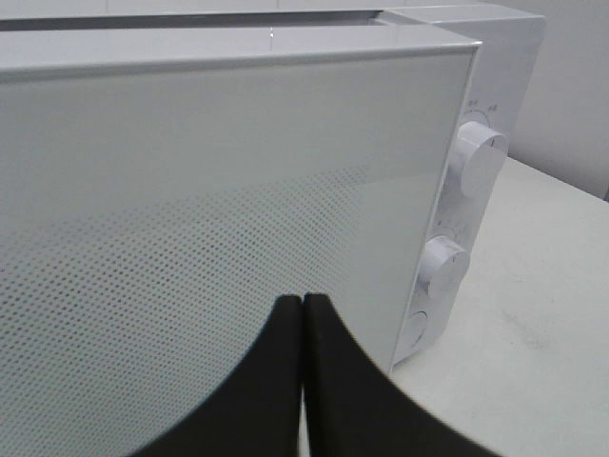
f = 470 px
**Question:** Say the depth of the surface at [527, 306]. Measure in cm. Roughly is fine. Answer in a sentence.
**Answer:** The range from the camera to the surface at [527, 306] is 43 centimeters.

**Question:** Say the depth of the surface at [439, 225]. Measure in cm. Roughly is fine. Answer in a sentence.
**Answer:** The range from the camera to the surface at [439, 225] is 28 centimeters.

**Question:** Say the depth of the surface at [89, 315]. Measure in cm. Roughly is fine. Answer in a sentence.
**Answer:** The range from the camera to the surface at [89, 315] is 15 centimeters.

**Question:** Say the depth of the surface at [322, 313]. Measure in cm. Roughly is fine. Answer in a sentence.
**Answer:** The range from the camera to the surface at [322, 313] is 10 centimeters.

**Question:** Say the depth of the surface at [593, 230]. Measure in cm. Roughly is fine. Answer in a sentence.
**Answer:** The range from the camera to the surface at [593, 230] is 54 centimeters.

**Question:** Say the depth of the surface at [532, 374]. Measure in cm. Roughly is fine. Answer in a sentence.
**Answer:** The range from the camera to the surface at [532, 374] is 37 centimeters.

